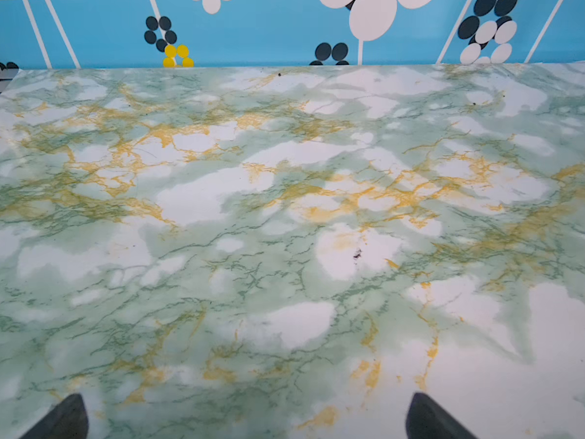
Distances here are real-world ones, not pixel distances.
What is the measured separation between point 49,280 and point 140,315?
6.5 cm

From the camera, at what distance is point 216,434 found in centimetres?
15.0

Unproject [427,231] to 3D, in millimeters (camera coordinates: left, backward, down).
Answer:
(-92, -248, 8)

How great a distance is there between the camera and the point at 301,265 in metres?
0.21

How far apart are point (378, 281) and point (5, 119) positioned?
1.156ft

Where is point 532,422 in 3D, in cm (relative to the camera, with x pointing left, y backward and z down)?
(-11.2, -17.6, 9.1)

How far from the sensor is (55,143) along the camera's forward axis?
0.26m

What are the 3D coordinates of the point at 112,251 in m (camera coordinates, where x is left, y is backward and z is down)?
(0.119, -0.202, 0.019)

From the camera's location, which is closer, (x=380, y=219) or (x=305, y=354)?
(x=305, y=354)

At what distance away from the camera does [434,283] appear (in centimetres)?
22.0

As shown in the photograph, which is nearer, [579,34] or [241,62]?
[241,62]

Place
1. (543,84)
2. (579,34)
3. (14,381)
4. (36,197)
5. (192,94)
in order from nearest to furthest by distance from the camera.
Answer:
1. (14,381)
2. (36,197)
3. (192,94)
4. (543,84)
5. (579,34)

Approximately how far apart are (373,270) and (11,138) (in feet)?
1.04

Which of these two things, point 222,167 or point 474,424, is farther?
point 222,167

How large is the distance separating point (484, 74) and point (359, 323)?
1.150ft

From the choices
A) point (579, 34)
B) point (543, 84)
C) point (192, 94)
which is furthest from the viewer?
point (579, 34)

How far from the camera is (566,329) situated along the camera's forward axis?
21.2 cm

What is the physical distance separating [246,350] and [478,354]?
125 millimetres

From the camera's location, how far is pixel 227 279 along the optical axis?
0.20 meters

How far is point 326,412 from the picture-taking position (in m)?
0.16

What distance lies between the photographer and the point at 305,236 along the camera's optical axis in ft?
0.76

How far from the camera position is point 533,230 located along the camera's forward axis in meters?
0.26

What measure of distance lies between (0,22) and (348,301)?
46.5 cm
